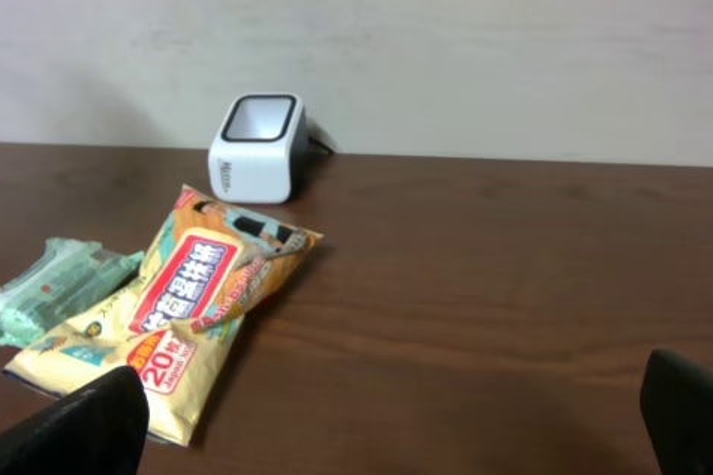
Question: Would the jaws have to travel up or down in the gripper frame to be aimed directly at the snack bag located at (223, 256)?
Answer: down

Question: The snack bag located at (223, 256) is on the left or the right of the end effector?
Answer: left

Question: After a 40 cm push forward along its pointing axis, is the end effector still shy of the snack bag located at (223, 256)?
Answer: no

